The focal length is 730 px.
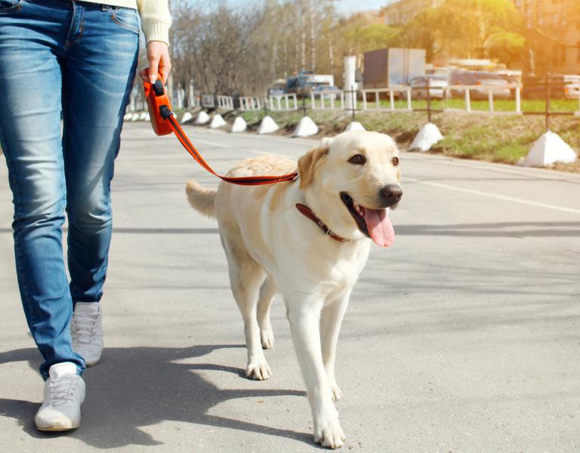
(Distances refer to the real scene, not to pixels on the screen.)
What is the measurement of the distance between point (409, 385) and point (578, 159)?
10.2 meters

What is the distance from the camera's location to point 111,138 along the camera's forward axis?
3.21 meters

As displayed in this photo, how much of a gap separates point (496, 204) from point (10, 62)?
656cm

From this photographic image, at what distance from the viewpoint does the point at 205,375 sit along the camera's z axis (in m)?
3.44

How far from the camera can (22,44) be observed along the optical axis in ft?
9.42

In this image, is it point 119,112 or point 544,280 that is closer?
point 119,112

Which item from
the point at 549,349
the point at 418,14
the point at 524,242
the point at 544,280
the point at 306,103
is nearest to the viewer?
the point at 549,349

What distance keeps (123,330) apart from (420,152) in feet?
42.3

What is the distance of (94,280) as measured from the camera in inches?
141

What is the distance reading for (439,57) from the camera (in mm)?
77562

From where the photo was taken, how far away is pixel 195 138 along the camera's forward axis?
2219 centimetres

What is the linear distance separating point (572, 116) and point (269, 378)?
13855 mm

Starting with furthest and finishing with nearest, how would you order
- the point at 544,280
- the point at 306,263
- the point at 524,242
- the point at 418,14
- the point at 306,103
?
the point at 418,14
the point at 306,103
the point at 524,242
the point at 544,280
the point at 306,263

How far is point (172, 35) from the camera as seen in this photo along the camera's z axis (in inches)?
2489

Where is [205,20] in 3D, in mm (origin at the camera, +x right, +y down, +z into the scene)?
(-6746, -16309, 57562)

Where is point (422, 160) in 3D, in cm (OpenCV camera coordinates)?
(256, -127, 1399)

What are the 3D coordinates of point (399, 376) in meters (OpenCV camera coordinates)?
(0.51, 0.69, 3.36)

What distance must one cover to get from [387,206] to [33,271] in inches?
56.3

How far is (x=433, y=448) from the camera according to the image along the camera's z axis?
8.61 feet

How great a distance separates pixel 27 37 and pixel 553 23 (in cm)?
4597

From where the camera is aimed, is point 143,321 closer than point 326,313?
No

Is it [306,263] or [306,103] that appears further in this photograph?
[306,103]

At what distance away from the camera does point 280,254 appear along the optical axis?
2920 millimetres
